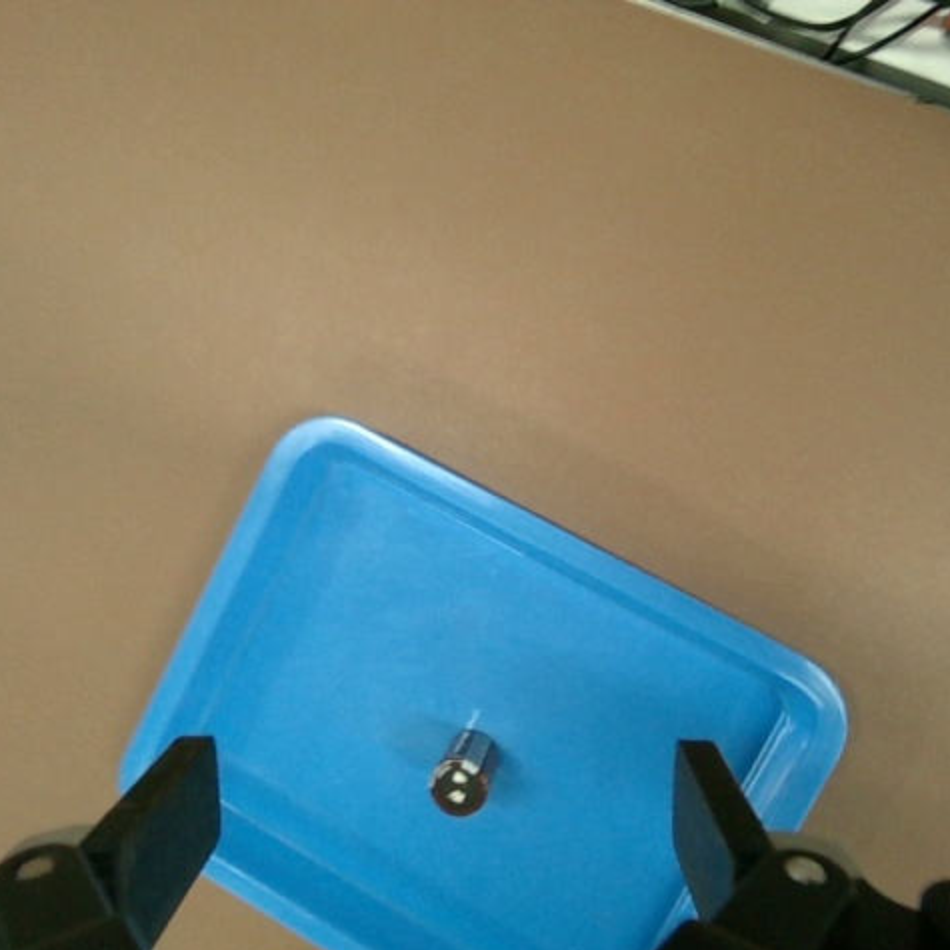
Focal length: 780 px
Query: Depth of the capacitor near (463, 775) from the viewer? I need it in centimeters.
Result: 38.9
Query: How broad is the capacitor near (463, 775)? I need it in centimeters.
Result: 2.7
